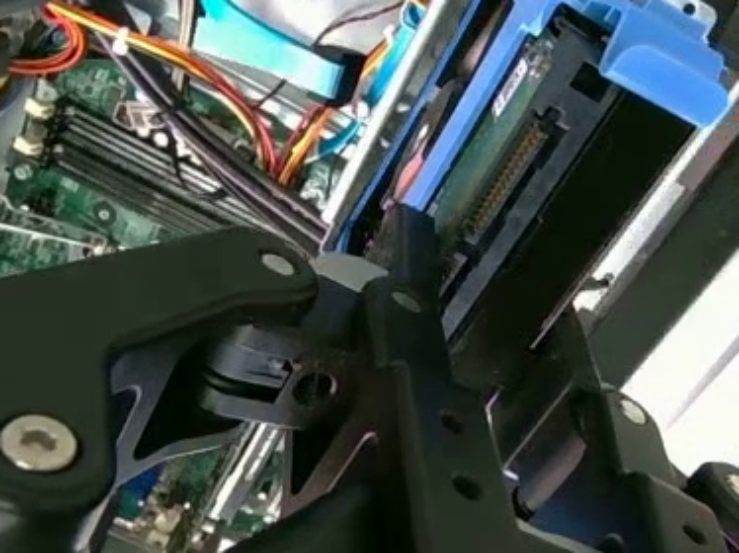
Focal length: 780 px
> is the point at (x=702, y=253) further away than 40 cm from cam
No.
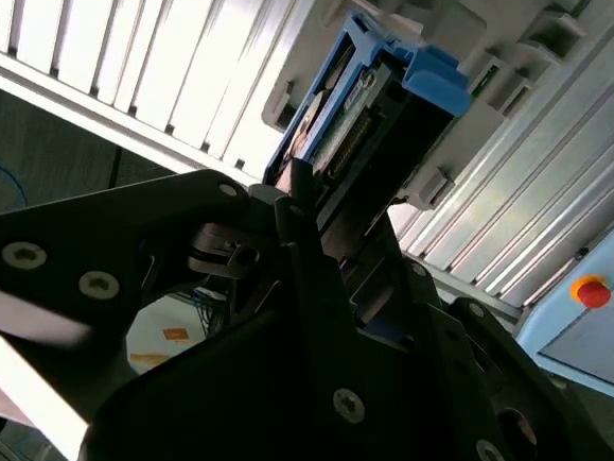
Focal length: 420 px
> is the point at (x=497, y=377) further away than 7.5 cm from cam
Yes.
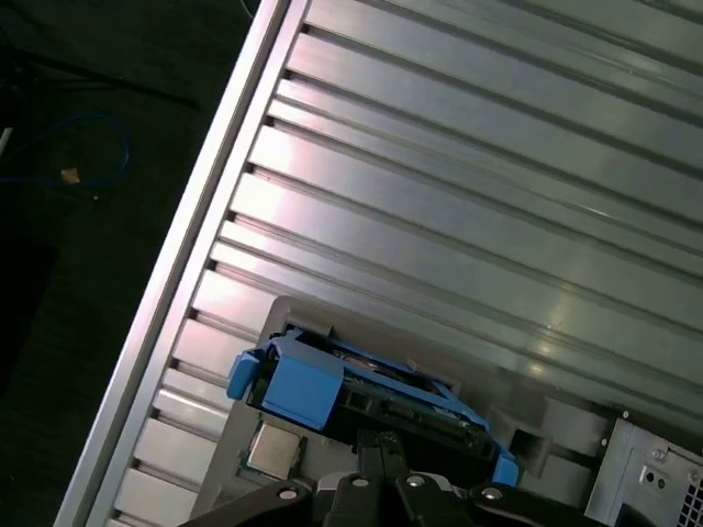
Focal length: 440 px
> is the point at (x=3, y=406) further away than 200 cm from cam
No.
